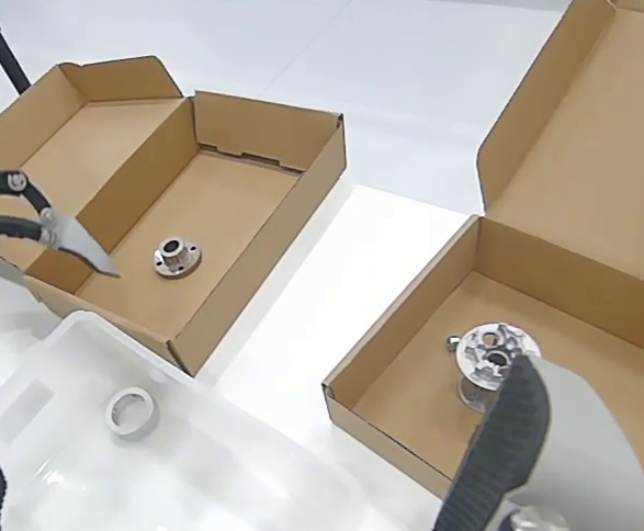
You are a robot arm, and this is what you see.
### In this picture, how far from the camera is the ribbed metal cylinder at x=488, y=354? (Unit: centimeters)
40 centimeters.

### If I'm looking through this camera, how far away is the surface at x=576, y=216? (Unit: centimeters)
44 centimeters.

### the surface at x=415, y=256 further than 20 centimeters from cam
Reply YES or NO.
YES.

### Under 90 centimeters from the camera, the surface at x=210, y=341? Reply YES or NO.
YES.

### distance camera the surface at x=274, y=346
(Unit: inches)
20 inches.

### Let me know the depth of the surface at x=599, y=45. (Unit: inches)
19 inches.

